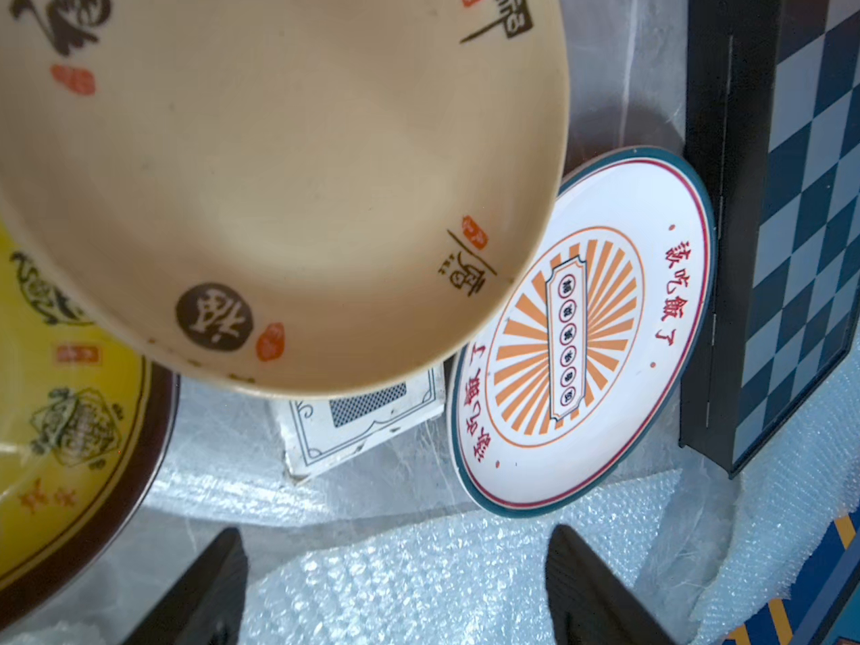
If a hook dragged the cream plate @ column 254, row 91 horizontally until it lined up with the picture's centre, would it move right or left?
Right.
Moving the cream plate @ column 254, row 91 the least distance sideways to touch a side border, which border, right or left, would it touch?
Left.
